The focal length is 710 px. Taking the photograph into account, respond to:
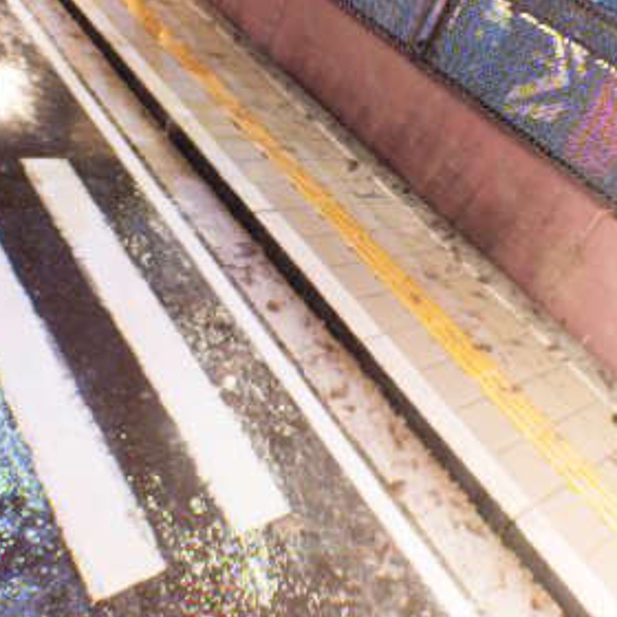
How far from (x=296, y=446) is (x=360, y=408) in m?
0.58

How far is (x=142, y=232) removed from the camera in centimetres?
501

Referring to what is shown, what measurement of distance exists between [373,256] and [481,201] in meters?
1.27

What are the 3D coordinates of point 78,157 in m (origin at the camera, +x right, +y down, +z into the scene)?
(-1.79, -1.20, 5.39)

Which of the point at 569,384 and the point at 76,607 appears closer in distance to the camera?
the point at 76,607

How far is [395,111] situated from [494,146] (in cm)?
118

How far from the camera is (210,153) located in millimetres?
5797

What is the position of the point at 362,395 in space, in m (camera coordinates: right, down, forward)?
(0.35, 0.51, 4.63)

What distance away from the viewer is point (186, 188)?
222 inches

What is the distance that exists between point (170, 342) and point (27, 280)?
0.92m

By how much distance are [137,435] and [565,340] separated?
3.51 meters

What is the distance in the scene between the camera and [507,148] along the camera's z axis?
5.83m

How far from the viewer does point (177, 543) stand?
3.45 meters

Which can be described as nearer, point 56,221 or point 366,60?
point 56,221

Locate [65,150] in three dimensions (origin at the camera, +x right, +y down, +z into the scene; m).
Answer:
(-1.89, -1.25, 5.39)

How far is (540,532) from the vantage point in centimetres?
408

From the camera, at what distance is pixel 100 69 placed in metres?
6.60

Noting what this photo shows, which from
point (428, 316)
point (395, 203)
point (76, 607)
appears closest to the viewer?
point (76, 607)

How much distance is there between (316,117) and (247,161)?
1.60 metres

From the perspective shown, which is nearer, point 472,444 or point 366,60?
point 472,444

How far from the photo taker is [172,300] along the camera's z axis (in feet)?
15.1

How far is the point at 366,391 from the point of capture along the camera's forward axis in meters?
4.68

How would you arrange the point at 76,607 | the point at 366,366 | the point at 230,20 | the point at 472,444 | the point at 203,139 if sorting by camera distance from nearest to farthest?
1. the point at 76,607
2. the point at 472,444
3. the point at 366,366
4. the point at 203,139
5. the point at 230,20
